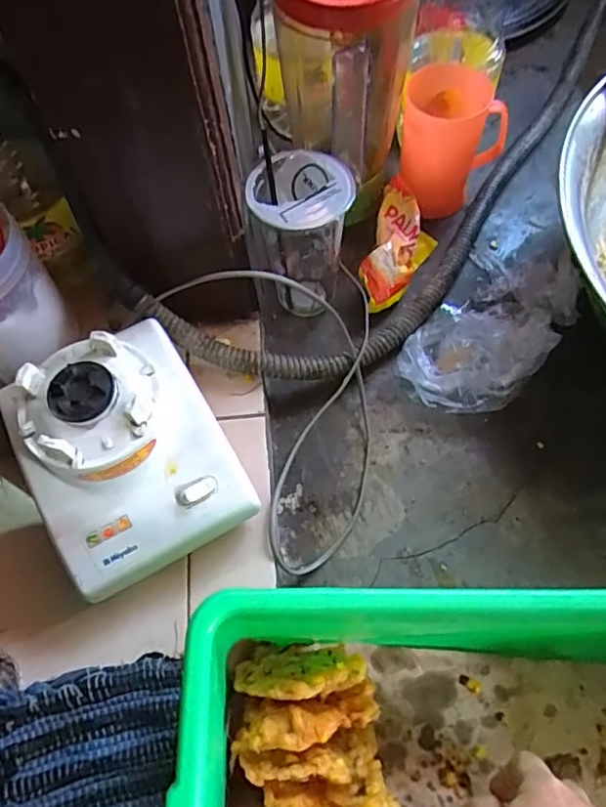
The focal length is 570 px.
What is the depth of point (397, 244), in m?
0.563
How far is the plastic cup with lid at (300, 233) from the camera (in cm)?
54.1
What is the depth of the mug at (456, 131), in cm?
60.6
